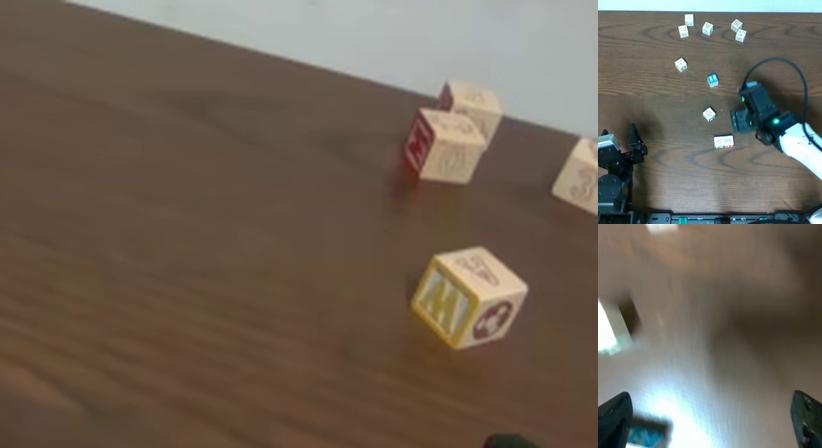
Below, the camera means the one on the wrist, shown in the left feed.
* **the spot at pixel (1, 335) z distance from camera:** 340 millimetres
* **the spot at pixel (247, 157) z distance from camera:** 503 millimetres
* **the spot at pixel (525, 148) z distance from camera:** 613 millimetres
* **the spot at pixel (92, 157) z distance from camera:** 458 millimetres
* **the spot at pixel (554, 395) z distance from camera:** 417 millimetres
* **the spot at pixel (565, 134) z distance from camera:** 647 millimetres
